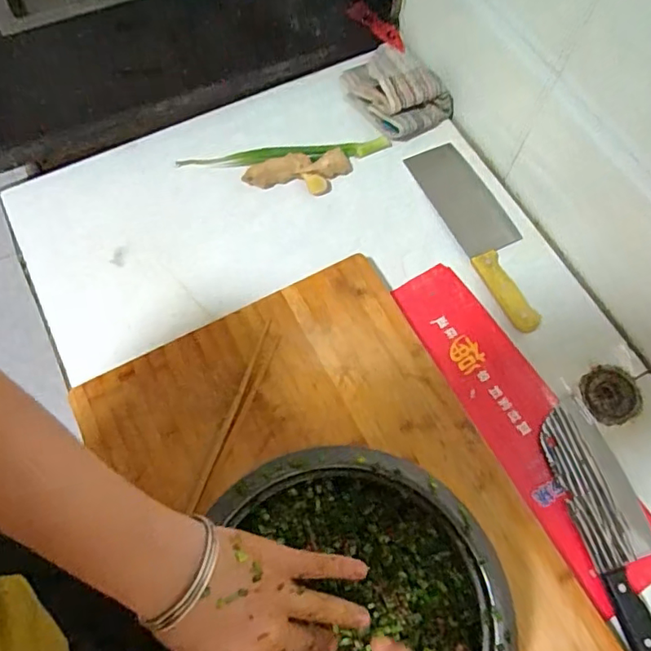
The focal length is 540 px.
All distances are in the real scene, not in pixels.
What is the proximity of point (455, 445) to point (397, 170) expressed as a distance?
376 millimetres

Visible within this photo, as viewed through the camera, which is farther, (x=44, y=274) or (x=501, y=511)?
(x=44, y=274)

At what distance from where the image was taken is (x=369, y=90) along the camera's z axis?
2.490 feet

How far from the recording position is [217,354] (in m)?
0.614

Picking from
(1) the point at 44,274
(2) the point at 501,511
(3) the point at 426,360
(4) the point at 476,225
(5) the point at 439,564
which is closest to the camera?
(5) the point at 439,564

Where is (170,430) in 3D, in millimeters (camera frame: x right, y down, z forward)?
(-164, 112, 579)

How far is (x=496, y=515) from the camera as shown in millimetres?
541

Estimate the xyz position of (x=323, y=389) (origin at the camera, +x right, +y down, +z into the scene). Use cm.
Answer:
(-0.2, 6.9, 58.9)

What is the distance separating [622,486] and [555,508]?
0.265ft

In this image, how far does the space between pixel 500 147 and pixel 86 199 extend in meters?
0.559

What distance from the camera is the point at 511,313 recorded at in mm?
652

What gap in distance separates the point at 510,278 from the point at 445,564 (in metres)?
0.357

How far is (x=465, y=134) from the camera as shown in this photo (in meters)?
0.786

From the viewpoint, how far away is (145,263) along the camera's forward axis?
0.691 meters

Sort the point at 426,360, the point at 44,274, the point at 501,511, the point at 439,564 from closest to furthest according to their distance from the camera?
the point at 439,564 → the point at 501,511 → the point at 426,360 → the point at 44,274

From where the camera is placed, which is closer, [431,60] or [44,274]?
[44,274]

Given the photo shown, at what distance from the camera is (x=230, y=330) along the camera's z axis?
2.060 ft

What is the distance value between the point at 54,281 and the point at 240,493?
40.1 cm

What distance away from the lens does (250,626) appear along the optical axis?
1.000 ft

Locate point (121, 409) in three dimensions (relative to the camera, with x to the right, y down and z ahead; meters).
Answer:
(-0.219, 0.091, 0.586)

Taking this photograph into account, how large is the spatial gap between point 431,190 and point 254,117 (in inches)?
10.92

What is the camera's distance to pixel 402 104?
737mm
